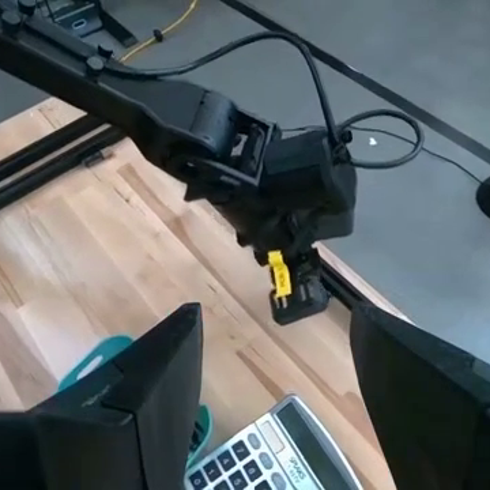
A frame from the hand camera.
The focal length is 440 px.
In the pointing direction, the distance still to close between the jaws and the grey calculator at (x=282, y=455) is 233 millimeters.
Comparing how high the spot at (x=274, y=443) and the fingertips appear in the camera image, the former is lower.
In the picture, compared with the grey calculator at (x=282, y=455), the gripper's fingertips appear higher.
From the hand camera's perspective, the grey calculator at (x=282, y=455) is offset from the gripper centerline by 283 millimeters down.
